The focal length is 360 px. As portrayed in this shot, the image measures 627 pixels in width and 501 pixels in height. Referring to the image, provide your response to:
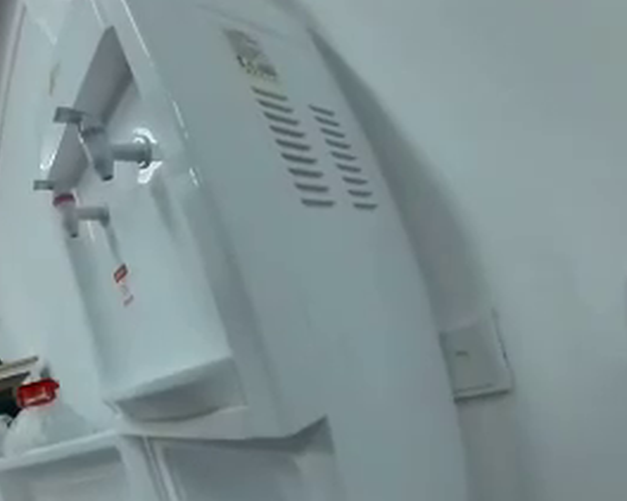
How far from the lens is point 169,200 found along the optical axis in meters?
0.293

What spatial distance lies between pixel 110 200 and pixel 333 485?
0.354m

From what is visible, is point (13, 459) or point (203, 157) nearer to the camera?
point (203, 157)

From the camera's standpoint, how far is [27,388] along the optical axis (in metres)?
0.716

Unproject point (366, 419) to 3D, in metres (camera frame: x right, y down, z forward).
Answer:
(0.047, 0.123, 0.262)

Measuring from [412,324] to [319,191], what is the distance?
6.30 inches

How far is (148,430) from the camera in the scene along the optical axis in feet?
0.934

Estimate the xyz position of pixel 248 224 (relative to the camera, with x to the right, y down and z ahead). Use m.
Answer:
(-0.041, -0.018, 0.238)

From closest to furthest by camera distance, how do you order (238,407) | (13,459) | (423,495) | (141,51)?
(238,407) → (141,51) → (423,495) → (13,459)

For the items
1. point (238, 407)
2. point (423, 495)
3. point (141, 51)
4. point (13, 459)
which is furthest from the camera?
point (13, 459)

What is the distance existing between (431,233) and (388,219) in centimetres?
5.5

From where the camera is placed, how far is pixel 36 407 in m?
0.710

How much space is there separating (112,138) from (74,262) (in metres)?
0.164

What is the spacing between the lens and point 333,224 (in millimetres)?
323

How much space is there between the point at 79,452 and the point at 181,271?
0.334m

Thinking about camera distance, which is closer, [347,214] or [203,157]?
[203,157]

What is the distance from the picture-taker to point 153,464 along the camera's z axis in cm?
36.3

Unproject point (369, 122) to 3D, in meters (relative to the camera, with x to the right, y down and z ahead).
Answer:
(0.071, -0.154, 0.467)

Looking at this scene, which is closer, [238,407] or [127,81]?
[238,407]

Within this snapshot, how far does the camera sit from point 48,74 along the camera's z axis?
0.347 metres

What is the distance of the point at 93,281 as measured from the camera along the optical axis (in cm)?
38.1

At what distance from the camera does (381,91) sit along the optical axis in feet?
1.499

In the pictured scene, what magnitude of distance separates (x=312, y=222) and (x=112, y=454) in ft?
1.298
